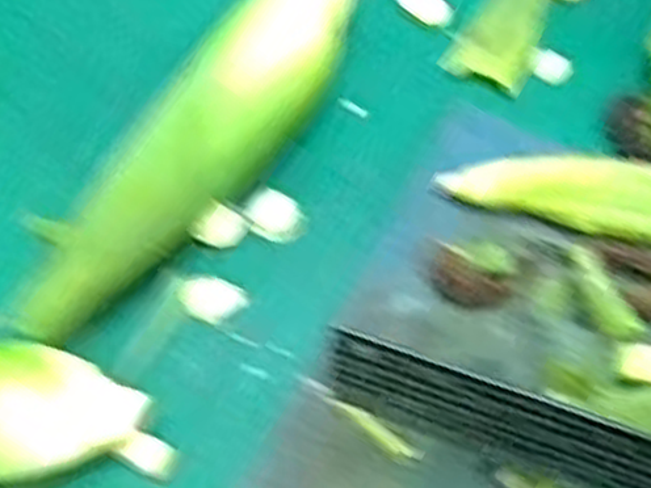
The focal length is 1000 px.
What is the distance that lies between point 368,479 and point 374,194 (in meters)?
0.177

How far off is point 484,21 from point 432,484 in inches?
11.93

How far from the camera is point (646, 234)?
1.822 feet

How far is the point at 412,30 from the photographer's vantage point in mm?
654

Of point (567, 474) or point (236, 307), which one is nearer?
point (567, 474)

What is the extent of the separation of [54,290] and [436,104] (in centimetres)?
25.9

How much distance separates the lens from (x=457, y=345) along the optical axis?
55.0 centimetres

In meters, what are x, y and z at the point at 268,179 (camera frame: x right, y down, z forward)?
(-0.035, -0.040, 0.612)

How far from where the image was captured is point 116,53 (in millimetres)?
679

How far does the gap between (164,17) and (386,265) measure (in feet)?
0.803

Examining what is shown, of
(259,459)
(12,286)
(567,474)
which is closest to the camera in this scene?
(567,474)

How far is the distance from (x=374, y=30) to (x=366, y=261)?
163 millimetres

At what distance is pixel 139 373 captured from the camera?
568mm

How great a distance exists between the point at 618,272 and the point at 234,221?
0.226 metres

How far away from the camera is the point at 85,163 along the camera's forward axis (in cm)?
63.9

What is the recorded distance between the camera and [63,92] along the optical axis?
669 millimetres

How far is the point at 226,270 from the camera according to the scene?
23.46 inches

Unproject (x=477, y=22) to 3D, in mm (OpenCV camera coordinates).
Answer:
(100, -146, 651)

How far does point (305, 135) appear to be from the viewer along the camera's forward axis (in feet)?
2.091

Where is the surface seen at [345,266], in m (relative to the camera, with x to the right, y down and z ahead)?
(0.012, 0.014, 0.597)

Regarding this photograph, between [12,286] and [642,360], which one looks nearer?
[642,360]

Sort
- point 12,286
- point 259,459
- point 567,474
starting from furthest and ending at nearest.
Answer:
point 12,286 > point 259,459 > point 567,474

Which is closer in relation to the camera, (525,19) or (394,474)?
(394,474)
